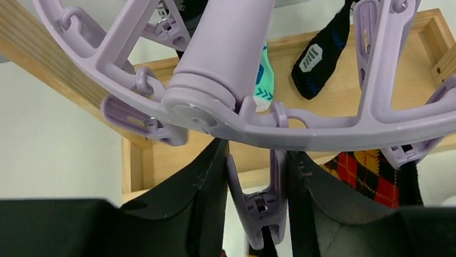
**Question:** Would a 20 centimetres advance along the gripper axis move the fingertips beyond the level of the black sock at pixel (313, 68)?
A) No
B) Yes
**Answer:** A)

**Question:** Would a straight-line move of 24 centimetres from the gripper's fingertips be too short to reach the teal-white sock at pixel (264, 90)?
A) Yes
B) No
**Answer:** A)

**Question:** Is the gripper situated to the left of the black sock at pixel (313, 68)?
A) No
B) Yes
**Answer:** B)

